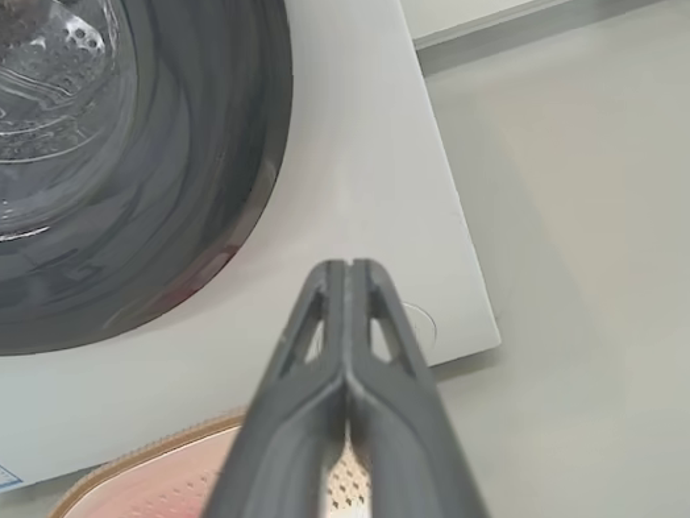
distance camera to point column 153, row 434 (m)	0.652
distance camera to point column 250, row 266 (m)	0.535
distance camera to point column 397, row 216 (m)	0.519
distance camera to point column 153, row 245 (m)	0.482
